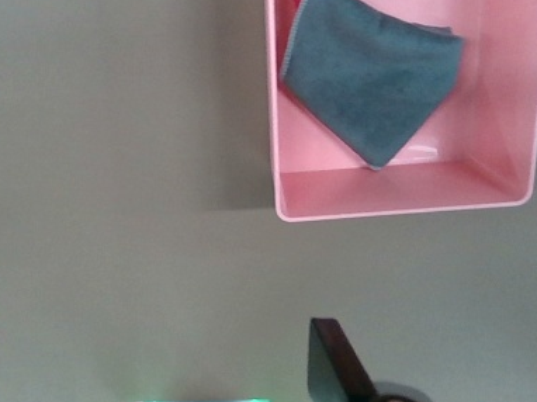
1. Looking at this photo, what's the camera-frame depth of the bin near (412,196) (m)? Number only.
0.534
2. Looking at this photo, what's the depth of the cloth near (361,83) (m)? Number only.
0.558
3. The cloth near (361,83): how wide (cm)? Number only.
16.6
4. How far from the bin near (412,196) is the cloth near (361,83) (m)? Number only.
0.123
